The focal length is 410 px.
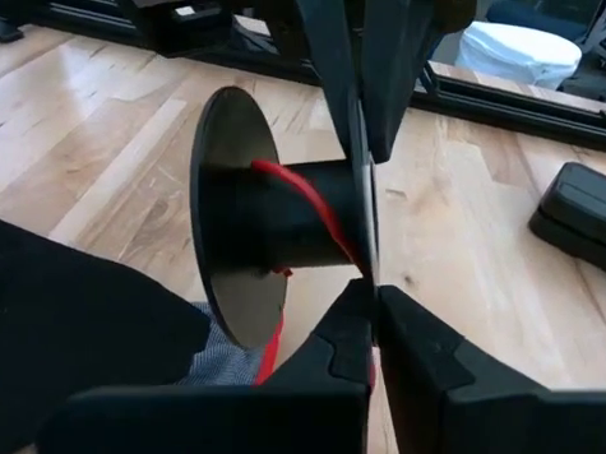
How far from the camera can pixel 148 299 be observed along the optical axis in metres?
0.205

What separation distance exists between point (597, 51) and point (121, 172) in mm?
3349

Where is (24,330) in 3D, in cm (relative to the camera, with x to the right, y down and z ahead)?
(-12.2, 4.6, 19.1)

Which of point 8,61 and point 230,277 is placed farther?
point 8,61

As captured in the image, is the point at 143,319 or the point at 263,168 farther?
the point at 143,319

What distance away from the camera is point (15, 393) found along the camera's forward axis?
170 mm

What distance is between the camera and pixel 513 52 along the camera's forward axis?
1323 millimetres

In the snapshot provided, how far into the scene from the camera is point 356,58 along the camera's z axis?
0.105 m

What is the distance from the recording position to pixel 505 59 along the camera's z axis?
1331 millimetres

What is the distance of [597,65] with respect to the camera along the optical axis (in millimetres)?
2884

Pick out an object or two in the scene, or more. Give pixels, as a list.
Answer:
- red cord (315, 202)

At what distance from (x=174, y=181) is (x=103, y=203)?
0.158 ft

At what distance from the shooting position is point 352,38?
104 millimetres

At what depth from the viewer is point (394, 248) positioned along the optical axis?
0.929 feet

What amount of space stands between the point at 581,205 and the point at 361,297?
0.278 meters

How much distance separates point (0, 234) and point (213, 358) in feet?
0.464

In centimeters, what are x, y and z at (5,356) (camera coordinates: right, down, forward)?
(-12.4, 5.4, 18.1)

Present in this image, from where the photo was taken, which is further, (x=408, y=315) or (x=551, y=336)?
(x=551, y=336)
